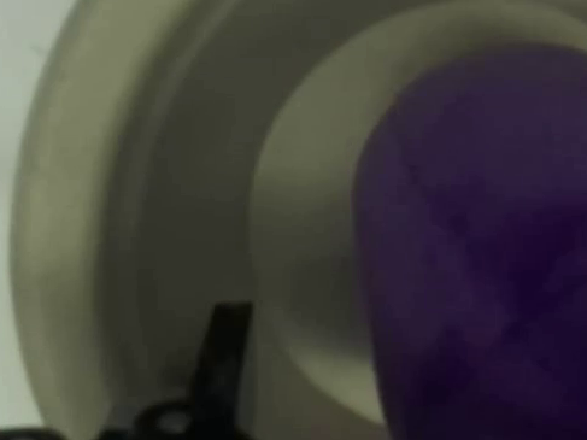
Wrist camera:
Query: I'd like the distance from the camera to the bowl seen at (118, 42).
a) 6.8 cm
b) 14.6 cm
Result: b
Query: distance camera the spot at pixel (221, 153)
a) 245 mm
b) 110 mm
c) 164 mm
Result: c
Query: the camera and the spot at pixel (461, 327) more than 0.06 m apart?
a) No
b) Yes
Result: b
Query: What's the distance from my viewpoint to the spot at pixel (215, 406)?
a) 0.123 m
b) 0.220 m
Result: a
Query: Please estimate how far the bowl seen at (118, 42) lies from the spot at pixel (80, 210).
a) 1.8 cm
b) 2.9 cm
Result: b
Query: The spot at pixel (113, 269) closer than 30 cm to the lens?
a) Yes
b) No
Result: a
